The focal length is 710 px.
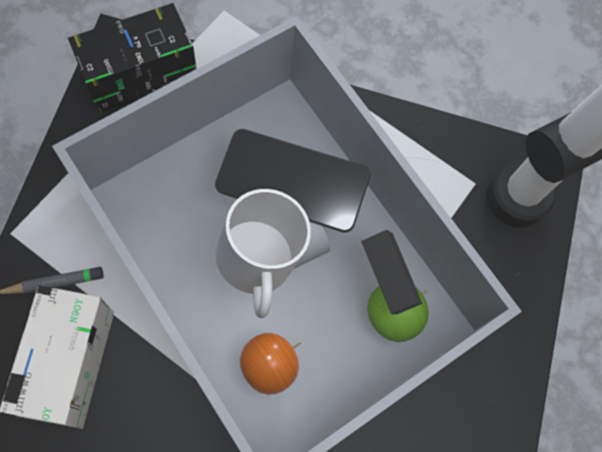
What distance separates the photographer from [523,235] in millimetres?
859

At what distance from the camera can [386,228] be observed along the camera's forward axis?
0.847 m

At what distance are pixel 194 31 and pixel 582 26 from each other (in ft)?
3.161

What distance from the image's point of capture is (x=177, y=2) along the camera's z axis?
1.728 metres

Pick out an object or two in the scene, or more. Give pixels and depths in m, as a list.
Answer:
- phone (295,176): 0.771 m
- box (58,358): 0.705 m
- marker (55,281): 0.792 m

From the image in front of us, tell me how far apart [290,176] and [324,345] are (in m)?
0.192

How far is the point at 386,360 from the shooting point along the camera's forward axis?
0.797m

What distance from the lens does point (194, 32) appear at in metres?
1.704

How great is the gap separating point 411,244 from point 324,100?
0.198 metres

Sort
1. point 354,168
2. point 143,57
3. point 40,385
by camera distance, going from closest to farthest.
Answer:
point 40,385, point 354,168, point 143,57

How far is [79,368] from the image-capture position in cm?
70.3

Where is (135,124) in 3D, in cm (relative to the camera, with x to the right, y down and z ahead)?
(-17.8, -10.9, 77.2)

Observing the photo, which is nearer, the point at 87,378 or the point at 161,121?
the point at 87,378

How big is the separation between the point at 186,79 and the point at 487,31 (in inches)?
47.14

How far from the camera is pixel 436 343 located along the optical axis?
2.647 feet

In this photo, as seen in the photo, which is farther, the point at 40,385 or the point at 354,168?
the point at 354,168

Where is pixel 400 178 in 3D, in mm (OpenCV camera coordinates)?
(107, -51, 766)

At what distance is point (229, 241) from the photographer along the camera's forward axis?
66.5 centimetres
